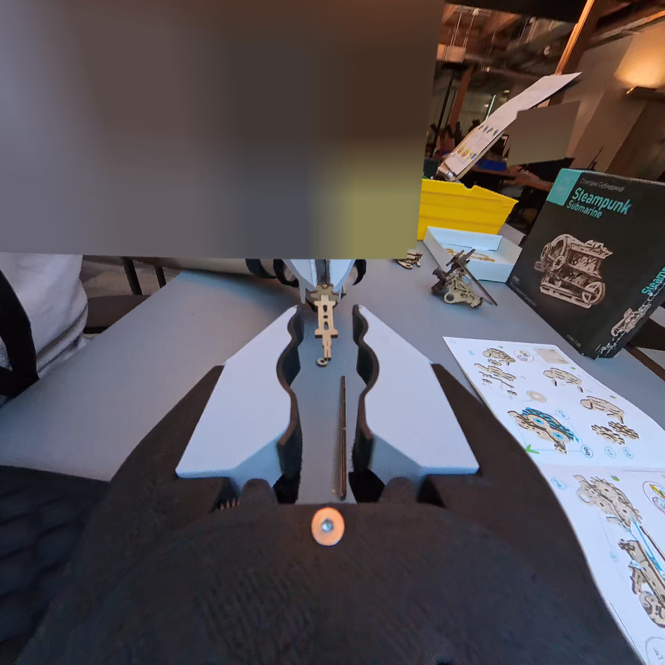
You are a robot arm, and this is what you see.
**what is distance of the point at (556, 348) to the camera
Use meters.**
0.330 m

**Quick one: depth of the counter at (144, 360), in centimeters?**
24.4 cm

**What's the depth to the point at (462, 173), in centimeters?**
112.2 cm

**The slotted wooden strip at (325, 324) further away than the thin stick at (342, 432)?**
No

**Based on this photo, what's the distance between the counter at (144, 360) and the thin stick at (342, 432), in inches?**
7.2 in

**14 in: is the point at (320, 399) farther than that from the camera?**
No

